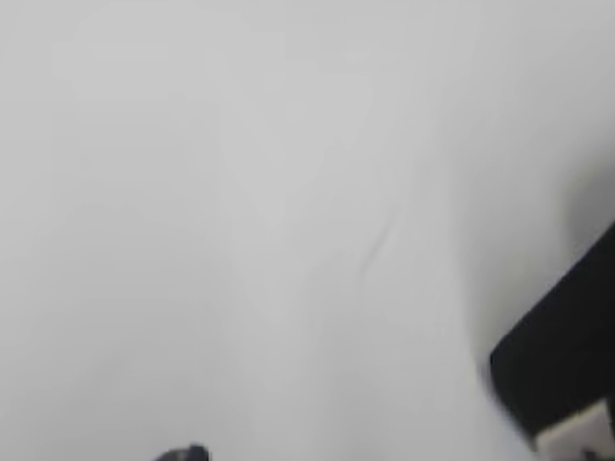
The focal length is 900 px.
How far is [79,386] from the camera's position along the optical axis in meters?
0.262

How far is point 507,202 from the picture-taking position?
0.309 metres

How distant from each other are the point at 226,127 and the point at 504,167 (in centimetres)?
9.9

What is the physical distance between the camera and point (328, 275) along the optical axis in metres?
0.286

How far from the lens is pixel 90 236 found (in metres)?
0.291

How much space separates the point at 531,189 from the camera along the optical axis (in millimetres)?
313

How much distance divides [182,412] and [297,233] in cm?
7.1

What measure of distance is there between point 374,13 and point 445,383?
0.160 m

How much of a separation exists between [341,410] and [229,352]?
0.124 feet

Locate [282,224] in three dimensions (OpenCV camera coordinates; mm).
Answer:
(-8, -2, 297)

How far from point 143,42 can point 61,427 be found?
0.150 m

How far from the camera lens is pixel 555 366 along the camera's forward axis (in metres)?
0.242

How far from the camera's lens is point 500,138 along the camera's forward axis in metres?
0.326

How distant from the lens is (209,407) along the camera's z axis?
0.260m

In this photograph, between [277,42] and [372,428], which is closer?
[372,428]

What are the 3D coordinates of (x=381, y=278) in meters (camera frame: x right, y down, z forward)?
(0.024, 0.016, 0.287)

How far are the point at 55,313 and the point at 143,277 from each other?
0.027 metres

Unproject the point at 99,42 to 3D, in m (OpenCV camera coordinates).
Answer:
(-0.074, -0.067, 0.340)

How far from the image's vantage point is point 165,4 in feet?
1.161
